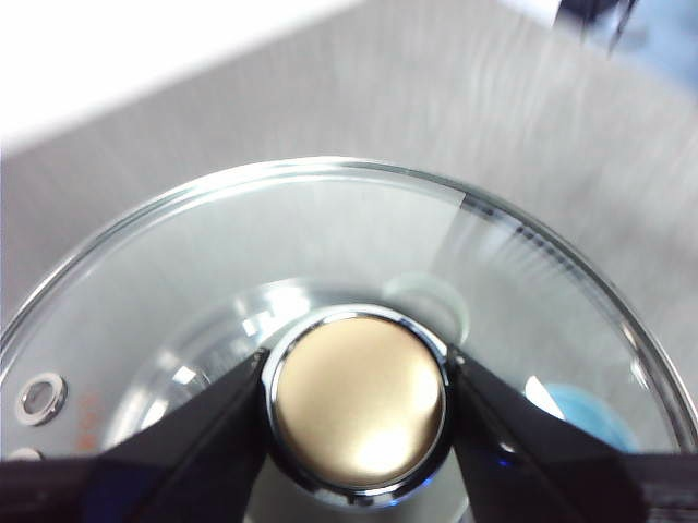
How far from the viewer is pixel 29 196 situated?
56.4 cm

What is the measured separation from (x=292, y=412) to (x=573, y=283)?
130 millimetres

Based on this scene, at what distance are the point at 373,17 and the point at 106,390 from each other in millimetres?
804

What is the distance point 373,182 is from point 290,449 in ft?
0.445

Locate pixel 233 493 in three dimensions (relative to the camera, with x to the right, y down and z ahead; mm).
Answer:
(-24, 46, 98)

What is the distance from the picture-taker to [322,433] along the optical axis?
9.9 cm

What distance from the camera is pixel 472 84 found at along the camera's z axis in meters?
0.742

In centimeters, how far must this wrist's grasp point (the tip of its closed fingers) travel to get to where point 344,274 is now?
8.8

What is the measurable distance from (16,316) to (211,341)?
0.210 feet

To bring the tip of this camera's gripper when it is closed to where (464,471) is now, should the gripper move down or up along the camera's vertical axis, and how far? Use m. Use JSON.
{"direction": "down", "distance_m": 0.019}

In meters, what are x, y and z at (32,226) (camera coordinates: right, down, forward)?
(-0.353, -0.040, 0.541)

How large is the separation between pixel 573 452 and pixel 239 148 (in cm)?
61.1

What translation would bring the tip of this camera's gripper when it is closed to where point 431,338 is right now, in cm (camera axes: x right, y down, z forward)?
(1.8, -0.9, -1.6)

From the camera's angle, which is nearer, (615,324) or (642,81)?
(615,324)

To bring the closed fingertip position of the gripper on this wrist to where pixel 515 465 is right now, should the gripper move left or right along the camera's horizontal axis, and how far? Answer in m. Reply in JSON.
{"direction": "right", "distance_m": 0.027}

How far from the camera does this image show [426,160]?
0.646m

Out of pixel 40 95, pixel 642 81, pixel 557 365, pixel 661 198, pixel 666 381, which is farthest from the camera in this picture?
pixel 642 81

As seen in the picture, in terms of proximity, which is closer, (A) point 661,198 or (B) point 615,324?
(B) point 615,324

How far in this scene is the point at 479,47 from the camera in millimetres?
796

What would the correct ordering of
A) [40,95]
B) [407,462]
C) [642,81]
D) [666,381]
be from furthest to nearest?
[642,81], [40,95], [666,381], [407,462]

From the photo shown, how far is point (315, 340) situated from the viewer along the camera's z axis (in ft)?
0.359

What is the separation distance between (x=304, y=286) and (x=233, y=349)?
0.126ft

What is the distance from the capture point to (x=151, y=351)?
0.593 feet

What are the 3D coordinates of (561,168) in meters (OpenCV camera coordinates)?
(0.267, -0.123, 0.650)

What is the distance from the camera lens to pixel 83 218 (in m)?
0.552

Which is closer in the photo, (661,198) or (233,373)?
(233,373)

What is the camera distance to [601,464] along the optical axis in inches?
2.38
